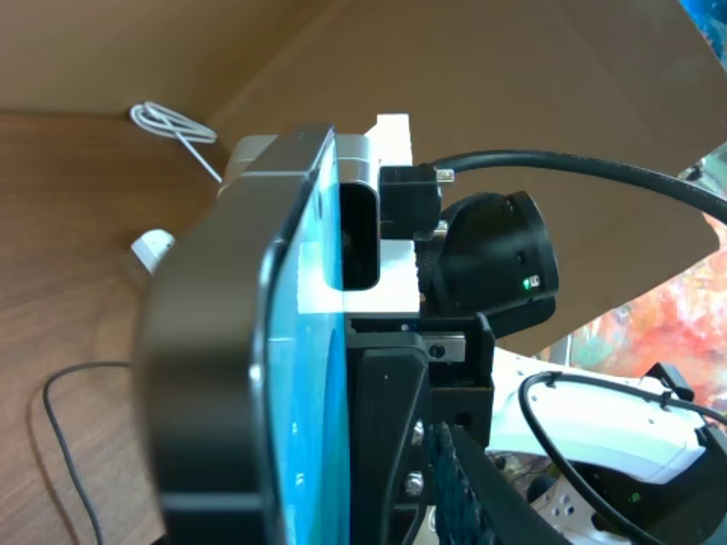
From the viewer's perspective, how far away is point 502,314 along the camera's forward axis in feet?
0.79

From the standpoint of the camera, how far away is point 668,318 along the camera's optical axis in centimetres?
214.9

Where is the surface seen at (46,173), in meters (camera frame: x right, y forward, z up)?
(-0.387, 0.607, 0.121)

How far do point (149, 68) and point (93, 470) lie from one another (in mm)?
583

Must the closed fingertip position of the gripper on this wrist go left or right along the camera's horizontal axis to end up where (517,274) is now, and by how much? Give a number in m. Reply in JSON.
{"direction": "right", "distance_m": 0.067}

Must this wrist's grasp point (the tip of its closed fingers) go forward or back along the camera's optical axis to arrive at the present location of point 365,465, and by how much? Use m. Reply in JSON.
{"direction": "forward", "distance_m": 0.026}

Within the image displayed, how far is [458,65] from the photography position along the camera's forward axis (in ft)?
2.86

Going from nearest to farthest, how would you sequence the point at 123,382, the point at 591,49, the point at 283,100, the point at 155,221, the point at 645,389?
the point at 645,389 < the point at 123,382 < the point at 155,221 < the point at 591,49 < the point at 283,100

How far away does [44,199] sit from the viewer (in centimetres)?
58.2

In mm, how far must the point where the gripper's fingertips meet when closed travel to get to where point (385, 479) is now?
31

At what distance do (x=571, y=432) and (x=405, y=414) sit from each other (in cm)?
21.4

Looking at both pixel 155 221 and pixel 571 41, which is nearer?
pixel 155 221

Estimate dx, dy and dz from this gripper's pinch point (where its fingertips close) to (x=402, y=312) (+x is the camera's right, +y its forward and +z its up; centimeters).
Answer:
(1.1, 6.5, 2.1)

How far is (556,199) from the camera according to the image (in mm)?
883

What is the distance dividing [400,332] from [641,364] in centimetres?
245.3

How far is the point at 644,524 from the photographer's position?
0.34 metres

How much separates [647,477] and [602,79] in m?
0.71

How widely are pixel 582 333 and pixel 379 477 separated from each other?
2369 millimetres

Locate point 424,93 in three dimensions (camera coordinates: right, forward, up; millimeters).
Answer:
(113, 897, 329)

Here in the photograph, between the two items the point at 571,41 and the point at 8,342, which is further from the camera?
the point at 571,41

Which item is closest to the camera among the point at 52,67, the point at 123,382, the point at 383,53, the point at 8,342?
the point at 8,342

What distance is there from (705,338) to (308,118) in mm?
2084

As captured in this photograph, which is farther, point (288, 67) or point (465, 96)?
point (288, 67)

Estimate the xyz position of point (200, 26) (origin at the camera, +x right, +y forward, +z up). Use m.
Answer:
(-0.244, 0.741, 0.369)

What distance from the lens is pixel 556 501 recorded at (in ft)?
1.31

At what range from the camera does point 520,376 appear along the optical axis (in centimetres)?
29.8

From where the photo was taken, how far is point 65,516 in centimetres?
40.6
